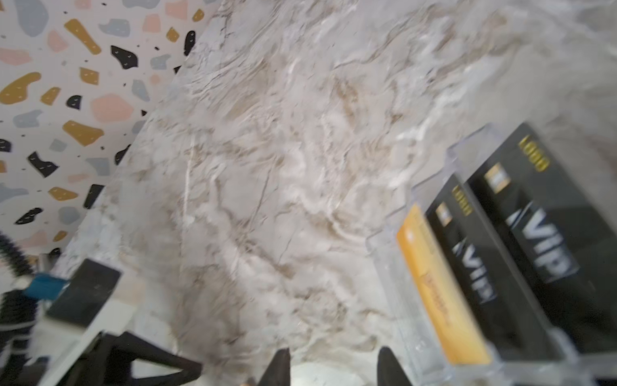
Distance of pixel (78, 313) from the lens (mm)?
Around 189 millimetres
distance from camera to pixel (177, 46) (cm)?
Around 57.3 centimetres
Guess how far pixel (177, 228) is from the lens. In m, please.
Around 0.392 metres
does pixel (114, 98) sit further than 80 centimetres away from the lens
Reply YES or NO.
NO
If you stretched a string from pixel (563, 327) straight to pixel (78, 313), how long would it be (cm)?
Around 27.0 centimetres
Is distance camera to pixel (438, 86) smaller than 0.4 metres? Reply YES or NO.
YES
